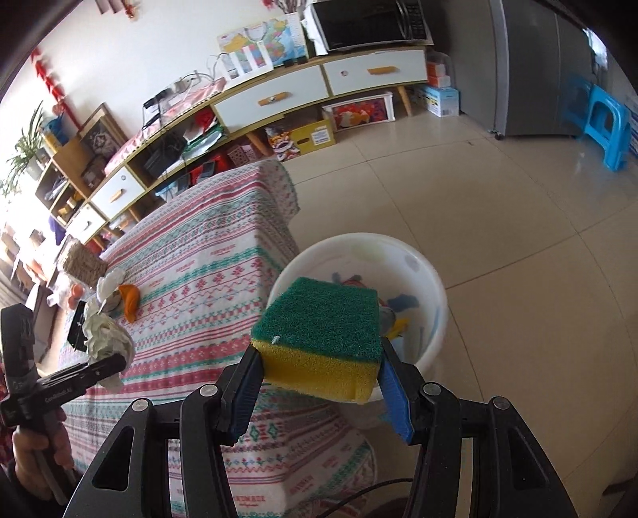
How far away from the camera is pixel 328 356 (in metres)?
0.100

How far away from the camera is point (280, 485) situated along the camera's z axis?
0.159 metres

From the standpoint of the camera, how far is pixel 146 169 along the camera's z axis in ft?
3.134

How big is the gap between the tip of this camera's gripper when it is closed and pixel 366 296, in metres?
0.042

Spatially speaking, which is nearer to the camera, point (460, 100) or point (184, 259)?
point (184, 259)

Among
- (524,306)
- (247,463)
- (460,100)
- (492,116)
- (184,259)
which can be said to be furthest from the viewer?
(460,100)

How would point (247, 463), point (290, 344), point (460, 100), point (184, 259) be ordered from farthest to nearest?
1. point (460, 100)
2. point (184, 259)
3. point (247, 463)
4. point (290, 344)

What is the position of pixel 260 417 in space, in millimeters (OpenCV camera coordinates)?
(-57, 129, 200)

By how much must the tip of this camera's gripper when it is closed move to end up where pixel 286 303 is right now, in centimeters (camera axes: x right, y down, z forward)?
(-2.0, -2.4, 0.3)

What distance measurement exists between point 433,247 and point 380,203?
0.745ft

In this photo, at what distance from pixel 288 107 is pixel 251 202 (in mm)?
789

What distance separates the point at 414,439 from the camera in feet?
0.198

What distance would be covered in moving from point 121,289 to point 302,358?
15.99 inches

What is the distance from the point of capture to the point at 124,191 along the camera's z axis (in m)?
0.947

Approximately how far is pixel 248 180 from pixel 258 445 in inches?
16.45

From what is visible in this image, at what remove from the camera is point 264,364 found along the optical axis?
10.7 cm

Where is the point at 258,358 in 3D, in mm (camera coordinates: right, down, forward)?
(-28, 34, 103)

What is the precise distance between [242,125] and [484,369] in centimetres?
121.4

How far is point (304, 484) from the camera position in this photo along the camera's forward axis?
18.0cm

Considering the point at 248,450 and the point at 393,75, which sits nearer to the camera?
the point at 248,450

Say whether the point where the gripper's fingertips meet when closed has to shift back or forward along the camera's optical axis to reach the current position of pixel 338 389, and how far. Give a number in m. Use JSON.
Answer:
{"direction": "back", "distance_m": 0.024}

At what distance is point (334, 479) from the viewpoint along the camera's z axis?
0.213m

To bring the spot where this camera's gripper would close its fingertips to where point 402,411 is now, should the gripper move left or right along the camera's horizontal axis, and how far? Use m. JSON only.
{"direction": "right", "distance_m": 0.026}

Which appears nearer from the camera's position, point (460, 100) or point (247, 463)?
point (247, 463)

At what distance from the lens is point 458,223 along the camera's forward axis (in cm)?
61.1

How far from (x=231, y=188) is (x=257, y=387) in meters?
0.414

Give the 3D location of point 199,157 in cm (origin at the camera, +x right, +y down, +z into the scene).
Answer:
(-56.6, -57.7, 94.4)
